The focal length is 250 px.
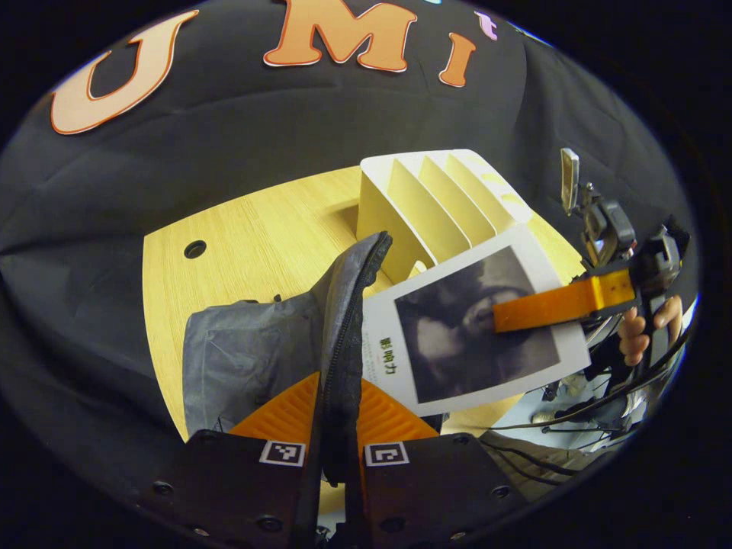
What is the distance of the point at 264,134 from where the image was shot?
1.393ft

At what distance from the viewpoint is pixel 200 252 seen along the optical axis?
436 mm

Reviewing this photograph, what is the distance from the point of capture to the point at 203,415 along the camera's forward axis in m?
0.222

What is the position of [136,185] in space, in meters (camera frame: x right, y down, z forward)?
(-0.481, -0.228, 0.315)

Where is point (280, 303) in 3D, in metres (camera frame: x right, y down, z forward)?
(-0.133, 0.051, 0.360)

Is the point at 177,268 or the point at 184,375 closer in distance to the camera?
the point at 184,375

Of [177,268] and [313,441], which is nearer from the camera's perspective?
[313,441]

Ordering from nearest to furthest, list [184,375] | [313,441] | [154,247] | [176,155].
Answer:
[313,441] < [184,375] < [176,155] < [154,247]

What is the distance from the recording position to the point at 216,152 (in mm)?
393

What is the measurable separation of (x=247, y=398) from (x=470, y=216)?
48.4 centimetres

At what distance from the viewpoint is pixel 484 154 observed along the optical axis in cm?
72.8

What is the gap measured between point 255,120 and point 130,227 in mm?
421

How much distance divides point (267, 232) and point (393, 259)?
282 millimetres

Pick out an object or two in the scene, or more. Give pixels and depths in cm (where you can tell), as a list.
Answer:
- wooden tabletop [256, 229]: 49.3 cm
- cream bookshelf [435, 202]: 38.1 cm
- book [478, 327]
- schoolbag [256, 350]: 30.4 cm

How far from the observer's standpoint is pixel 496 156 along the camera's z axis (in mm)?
731

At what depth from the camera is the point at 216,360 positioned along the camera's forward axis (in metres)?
0.280

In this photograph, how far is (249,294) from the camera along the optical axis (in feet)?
1.304

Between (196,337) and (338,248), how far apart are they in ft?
1.075
